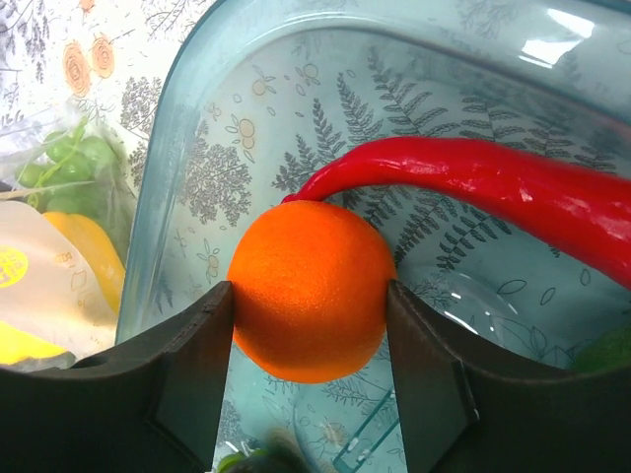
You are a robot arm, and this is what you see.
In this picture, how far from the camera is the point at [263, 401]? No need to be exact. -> 11 inches
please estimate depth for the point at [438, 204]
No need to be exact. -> 7 inches
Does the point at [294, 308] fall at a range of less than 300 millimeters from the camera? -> yes
